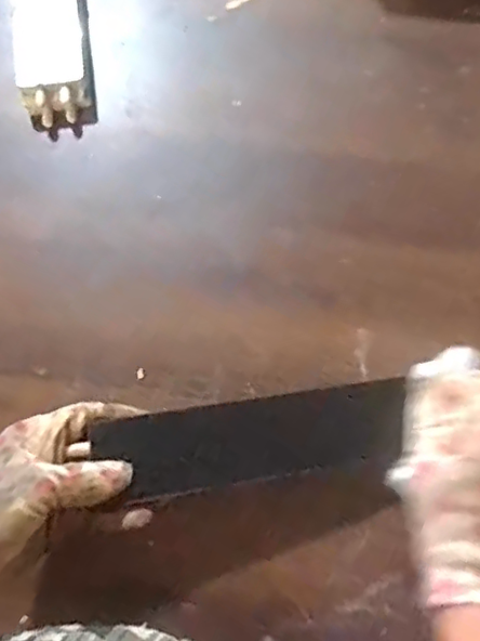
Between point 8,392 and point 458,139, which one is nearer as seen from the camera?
point 8,392

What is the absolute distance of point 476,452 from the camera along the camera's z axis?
15.54 inches

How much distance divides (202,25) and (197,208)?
0.174 meters

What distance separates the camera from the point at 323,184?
0.517 metres

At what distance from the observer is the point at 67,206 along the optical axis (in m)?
0.499

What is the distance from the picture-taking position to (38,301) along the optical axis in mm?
476

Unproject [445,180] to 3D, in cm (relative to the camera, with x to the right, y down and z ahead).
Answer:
(17.3, -11.8, 51.5)

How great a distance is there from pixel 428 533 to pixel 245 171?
297 millimetres

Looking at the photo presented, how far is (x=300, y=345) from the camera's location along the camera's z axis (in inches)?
19.24

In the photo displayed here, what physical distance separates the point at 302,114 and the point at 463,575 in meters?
0.359

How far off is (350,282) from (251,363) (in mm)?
103

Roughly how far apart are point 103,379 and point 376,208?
257 mm

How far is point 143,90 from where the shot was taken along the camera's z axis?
0.518 metres

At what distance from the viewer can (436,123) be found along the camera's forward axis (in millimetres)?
525

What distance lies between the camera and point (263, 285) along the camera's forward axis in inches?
19.73

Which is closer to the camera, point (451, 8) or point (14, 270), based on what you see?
point (14, 270)

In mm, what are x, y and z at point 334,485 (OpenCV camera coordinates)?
(66, 111, 455)

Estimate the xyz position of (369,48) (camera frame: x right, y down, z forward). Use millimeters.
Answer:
(117, -245, 538)

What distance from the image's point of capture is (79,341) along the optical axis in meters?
0.477

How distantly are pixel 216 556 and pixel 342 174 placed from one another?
0.305m
